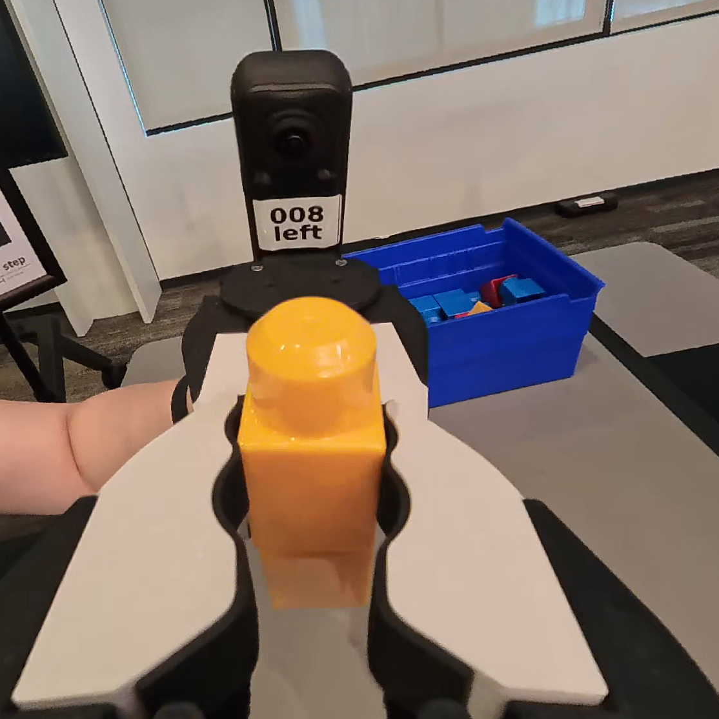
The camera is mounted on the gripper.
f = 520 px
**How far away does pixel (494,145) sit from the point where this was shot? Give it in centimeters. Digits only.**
293.5

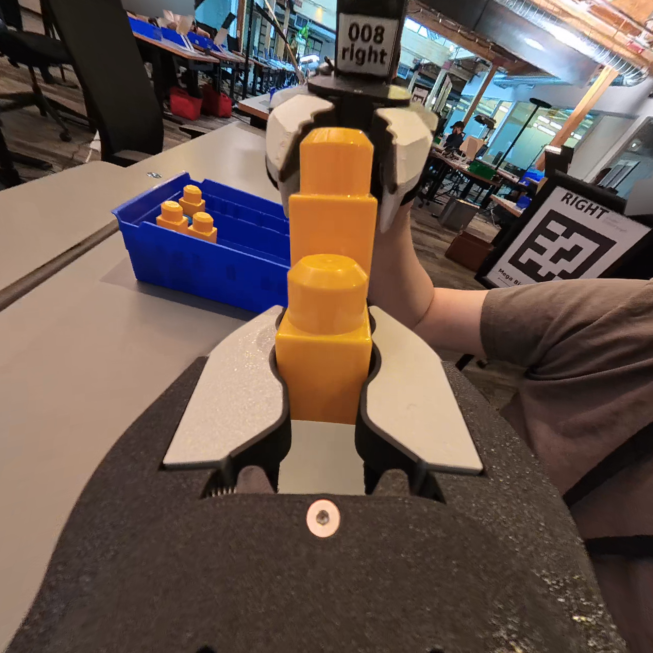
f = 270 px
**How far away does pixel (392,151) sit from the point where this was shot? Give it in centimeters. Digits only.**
12.5

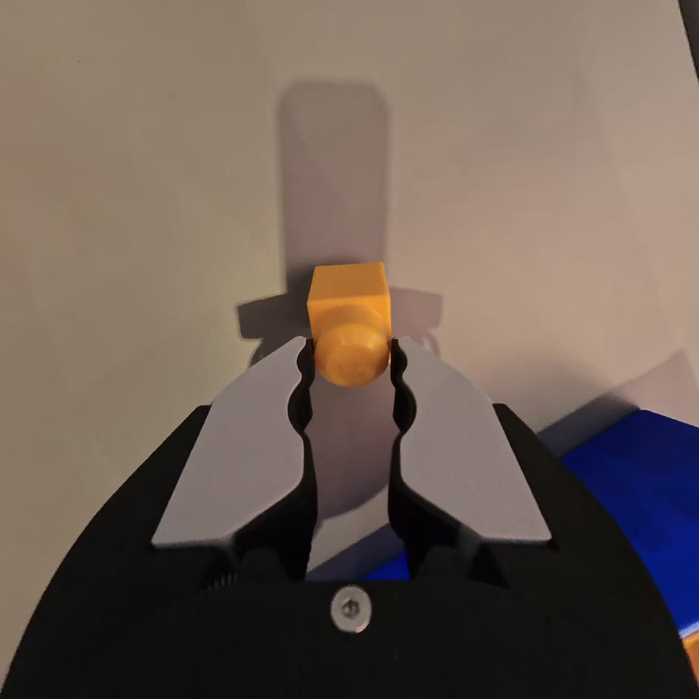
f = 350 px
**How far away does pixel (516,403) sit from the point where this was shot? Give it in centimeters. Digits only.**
20.4

